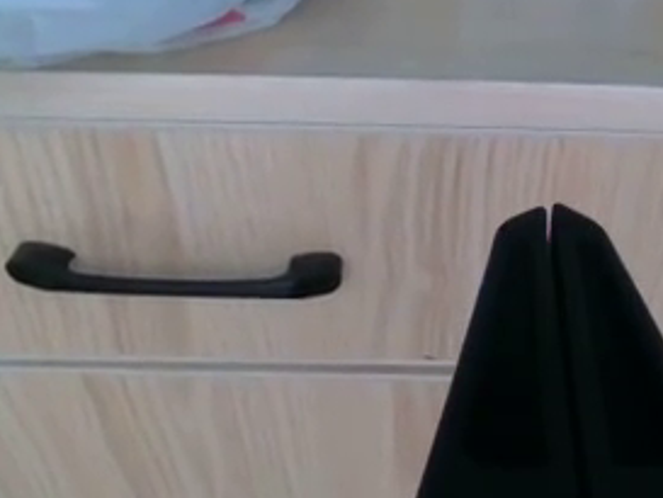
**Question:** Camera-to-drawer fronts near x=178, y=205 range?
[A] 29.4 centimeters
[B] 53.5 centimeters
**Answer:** A

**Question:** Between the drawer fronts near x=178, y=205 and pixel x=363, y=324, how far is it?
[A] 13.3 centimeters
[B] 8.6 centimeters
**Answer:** B

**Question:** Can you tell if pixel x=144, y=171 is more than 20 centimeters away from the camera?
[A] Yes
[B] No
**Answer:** A

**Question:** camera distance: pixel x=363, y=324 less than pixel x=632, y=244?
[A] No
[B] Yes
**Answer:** A

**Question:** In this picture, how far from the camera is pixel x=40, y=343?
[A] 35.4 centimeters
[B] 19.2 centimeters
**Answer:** A

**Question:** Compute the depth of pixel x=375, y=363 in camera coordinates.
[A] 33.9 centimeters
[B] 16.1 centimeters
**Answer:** A

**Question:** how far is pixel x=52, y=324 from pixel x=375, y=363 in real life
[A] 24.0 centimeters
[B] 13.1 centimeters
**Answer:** B

